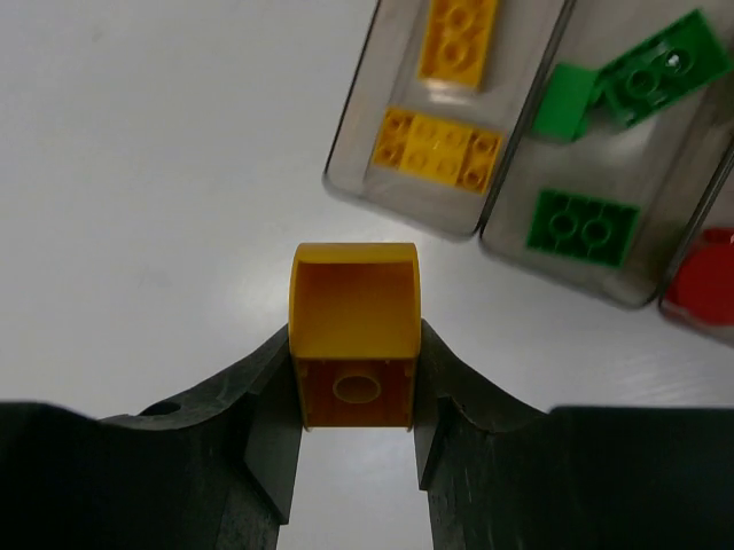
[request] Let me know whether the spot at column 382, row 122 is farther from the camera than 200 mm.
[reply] yes
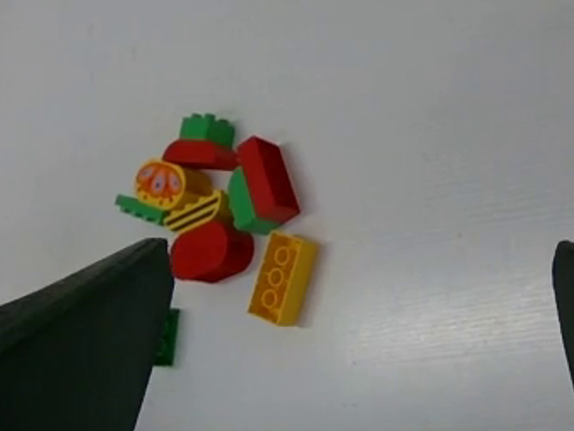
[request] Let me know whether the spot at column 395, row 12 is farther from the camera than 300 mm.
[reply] yes
